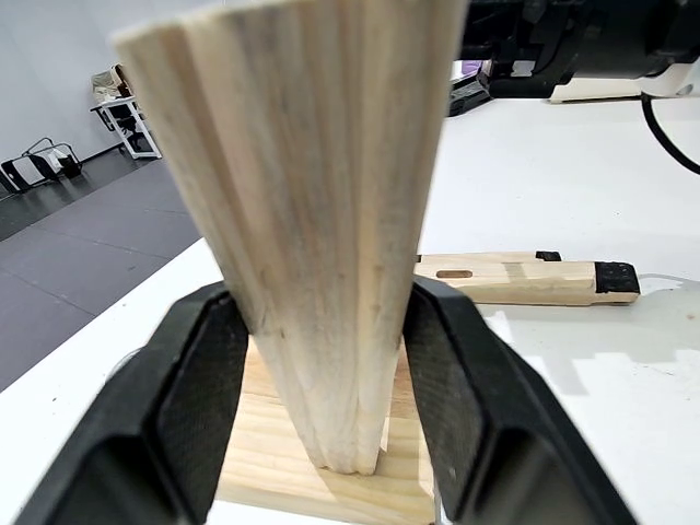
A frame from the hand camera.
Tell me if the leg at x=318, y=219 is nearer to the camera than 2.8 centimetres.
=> No.
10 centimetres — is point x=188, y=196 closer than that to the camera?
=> Yes.
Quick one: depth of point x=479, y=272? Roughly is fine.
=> It's roughly 28 centimetres from the lens.
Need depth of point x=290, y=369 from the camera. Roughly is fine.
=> It's about 10 centimetres away.
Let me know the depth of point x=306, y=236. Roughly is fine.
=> Estimated at 6 centimetres.
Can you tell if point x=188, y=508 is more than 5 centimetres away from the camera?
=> Yes.
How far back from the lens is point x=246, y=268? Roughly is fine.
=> About 7 centimetres from the camera.
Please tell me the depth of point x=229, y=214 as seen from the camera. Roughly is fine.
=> Depth: 6 centimetres.
